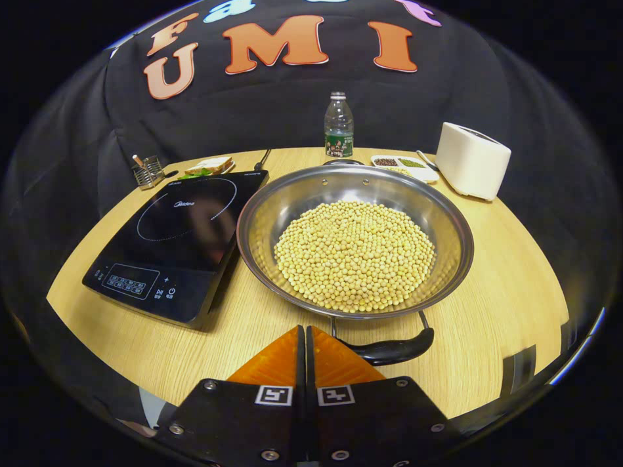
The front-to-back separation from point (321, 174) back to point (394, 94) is 22.4 centimeters.
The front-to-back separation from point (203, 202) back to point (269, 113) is 29.6 centimeters.
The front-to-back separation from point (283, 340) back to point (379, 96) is 40.7 centimeters.
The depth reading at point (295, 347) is 10.7 centimeters.
